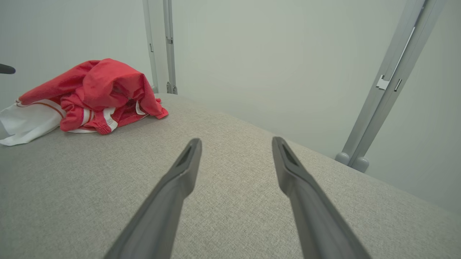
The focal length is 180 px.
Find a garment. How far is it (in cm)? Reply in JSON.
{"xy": [93, 93], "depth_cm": 29.4}
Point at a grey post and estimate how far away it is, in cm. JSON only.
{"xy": [389, 82], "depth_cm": 45.1}
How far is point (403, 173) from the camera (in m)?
0.489
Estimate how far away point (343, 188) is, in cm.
26.2
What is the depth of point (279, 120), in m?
0.678
